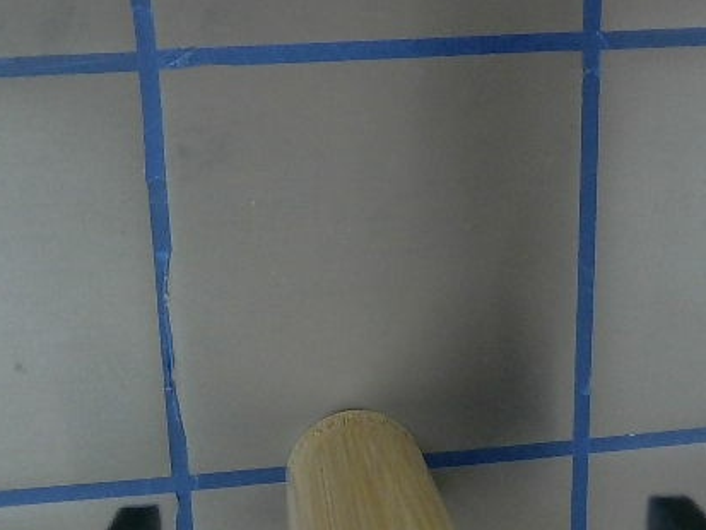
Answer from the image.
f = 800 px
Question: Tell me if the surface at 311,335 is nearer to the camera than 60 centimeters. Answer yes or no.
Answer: Yes

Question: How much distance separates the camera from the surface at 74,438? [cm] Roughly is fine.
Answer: Approx. 45 centimeters

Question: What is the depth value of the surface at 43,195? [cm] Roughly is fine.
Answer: Approx. 41 centimeters

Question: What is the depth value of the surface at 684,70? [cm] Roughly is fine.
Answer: Approx. 44 centimeters

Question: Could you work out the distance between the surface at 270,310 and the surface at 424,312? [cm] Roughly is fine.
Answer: Approx. 9 centimeters

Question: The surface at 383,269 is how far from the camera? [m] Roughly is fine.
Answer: Approx. 0.44 meters

